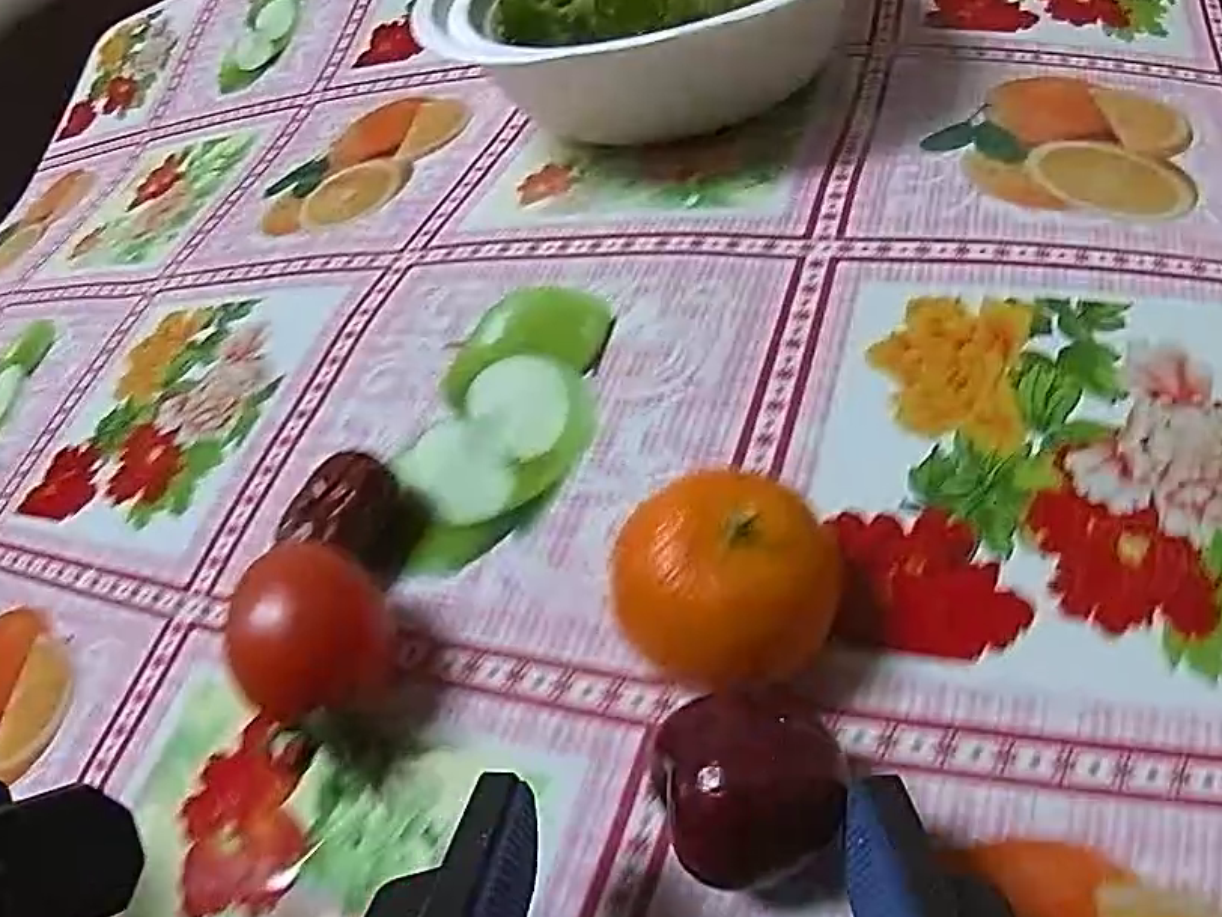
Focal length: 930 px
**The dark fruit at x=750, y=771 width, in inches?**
It's about 0.9 in across.

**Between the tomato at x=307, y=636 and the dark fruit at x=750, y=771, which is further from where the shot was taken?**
I'd go with the tomato.

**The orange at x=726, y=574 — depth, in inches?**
The orange at x=726, y=574 sits about 5.2 in away.

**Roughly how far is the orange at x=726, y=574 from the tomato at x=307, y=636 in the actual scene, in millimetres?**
I'd say 71 mm.

